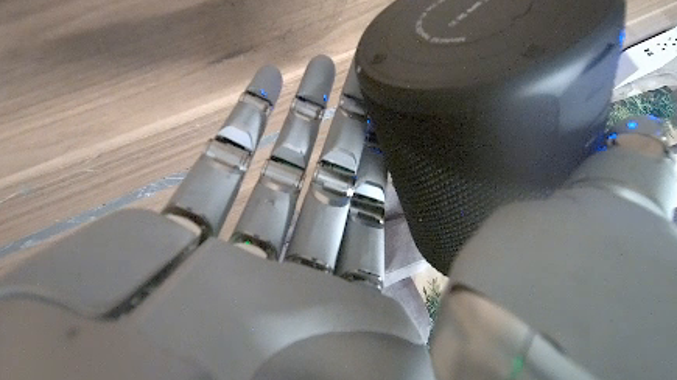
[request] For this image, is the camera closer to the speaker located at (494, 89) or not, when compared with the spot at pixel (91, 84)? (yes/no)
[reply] yes
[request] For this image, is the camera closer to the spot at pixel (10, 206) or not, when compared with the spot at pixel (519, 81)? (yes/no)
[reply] no
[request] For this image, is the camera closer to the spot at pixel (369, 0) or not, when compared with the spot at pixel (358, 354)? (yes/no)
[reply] no
